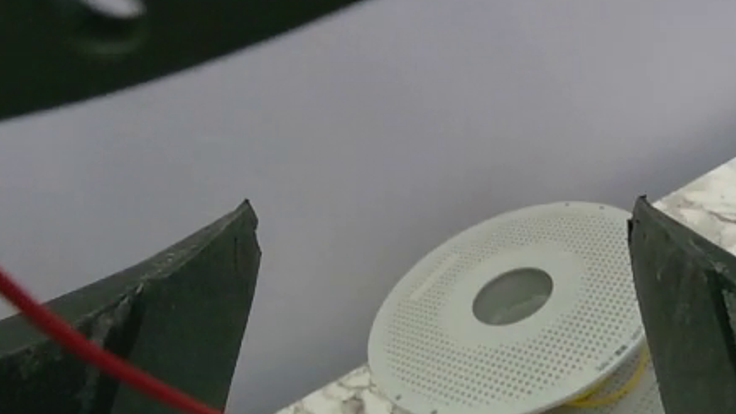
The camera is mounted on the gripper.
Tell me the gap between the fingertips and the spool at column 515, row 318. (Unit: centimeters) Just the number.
29.1
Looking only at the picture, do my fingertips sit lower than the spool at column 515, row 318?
no
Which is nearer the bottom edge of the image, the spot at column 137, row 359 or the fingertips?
the spot at column 137, row 359
